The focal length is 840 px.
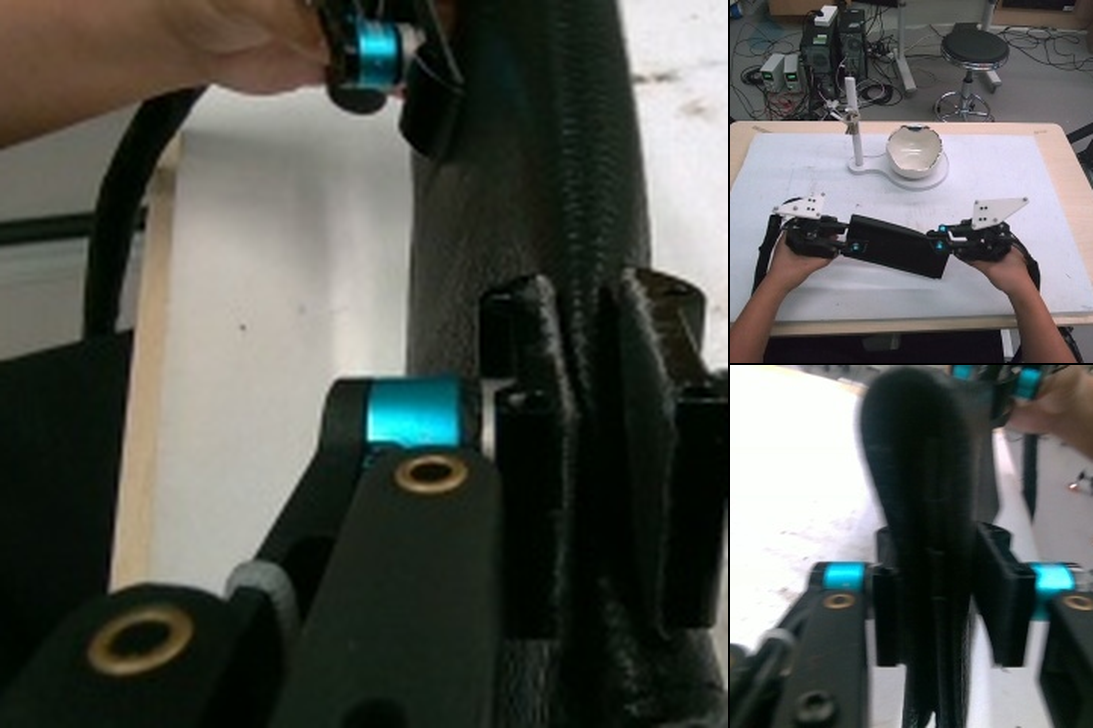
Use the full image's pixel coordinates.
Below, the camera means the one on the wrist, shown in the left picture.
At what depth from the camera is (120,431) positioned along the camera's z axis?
0.376m

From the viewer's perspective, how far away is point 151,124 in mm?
354

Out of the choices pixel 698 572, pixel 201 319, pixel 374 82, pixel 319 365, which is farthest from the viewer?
pixel 201 319

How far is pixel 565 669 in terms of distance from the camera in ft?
0.309

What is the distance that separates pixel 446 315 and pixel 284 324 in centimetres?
13.6

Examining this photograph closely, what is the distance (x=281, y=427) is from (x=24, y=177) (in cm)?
149.9

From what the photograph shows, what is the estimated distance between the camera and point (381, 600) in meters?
0.061

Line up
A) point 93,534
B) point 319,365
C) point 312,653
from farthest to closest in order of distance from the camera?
point 93,534 → point 319,365 → point 312,653

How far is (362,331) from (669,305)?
0.638ft

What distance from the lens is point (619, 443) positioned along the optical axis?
103 millimetres

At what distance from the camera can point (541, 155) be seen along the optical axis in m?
0.147

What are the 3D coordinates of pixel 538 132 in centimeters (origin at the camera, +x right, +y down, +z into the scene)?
(3.2, -4.2, 15.0)

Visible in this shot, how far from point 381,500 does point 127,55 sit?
0.880ft

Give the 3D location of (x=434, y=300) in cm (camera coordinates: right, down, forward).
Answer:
(1.6, -1.4, 18.2)

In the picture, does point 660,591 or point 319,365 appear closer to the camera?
point 660,591

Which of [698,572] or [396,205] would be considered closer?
[698,572]

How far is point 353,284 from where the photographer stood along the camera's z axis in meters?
0.314

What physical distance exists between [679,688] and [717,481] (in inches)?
0.98

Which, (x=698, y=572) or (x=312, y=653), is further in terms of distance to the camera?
(x=698, y=572)

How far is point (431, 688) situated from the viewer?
0.052 meters

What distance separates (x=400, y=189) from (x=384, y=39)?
0.524 ft

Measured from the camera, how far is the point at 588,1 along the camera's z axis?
0.526 feet

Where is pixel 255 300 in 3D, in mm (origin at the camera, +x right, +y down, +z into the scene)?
(-38, -23, 315)
